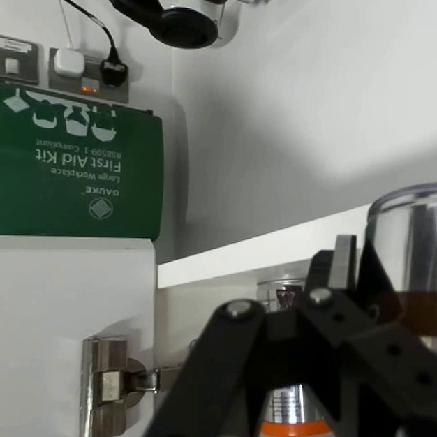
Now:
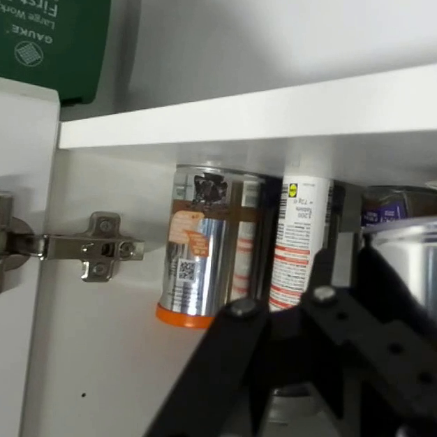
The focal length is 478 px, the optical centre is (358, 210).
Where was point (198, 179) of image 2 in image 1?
[280, 292]
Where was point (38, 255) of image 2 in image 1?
[152, 390]
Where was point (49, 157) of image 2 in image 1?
[152, 298]
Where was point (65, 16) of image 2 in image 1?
[127, 169]
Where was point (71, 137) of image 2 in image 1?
[167, 277]
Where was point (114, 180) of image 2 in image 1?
[205, 307]
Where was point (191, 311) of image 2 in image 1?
[292, 420]
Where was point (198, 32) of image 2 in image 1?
[243, 158]
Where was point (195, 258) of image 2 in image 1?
hidden
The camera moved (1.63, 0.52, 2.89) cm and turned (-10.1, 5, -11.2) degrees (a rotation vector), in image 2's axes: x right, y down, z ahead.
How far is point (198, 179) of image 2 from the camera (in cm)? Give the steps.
Match in image 1: (280, 292)
Lens distortion: small
With the camera's turn undone = (280, 292) rotated by (10.1, -5, 11.2) degrees = (231, 187)
Shift in x = 231 - 198 = 33 px
Pixels from centre = 231 - 358 = -127 px
Depth = (focal length · move right - pixels from centre · move ahead) / shift = (478 · 1.63 - (-127) · 2.89) / 33 = (779.14 - (-367.03)) / 33 = 1146.17 / 33 = 34.7 cm
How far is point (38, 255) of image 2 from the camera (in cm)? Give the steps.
Match in image 1: (152, 390)
Lens distortion: small
With the camera's turn undone = (152, 390) rotated by (10.1, -5, 11.2) degrees = (87, 258)
Shift in x = 87 - 38 = 49 px
Pixels from centre = 87 - 358 = -271 px
Depth = (focal length · move right - pixels from centre · move ahead) / shift = (478 · 1.63 - (-271) · 2.89) / 49 = (779.14 - (-783.19)) / 49 = 1562.33 / 49 = 31.9 cm
